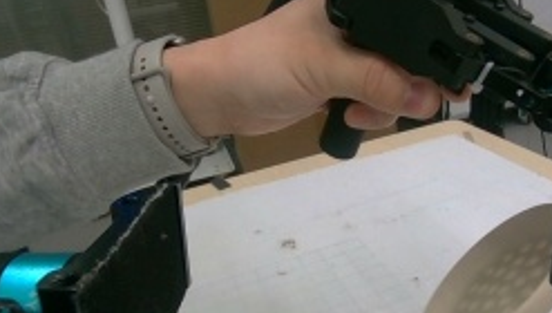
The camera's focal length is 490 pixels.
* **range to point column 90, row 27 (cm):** 286.1
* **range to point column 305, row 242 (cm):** 54.7
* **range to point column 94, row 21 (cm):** 285.5
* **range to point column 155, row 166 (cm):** 26.9
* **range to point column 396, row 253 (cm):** 49.5
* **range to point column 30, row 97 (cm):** 25.9
